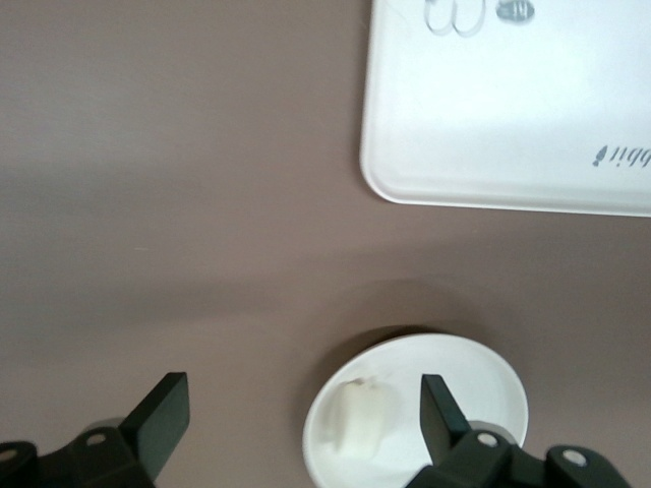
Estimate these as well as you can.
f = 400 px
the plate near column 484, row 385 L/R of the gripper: right
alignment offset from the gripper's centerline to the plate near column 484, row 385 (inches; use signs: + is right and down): [6, 3]
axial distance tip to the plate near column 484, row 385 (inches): 7
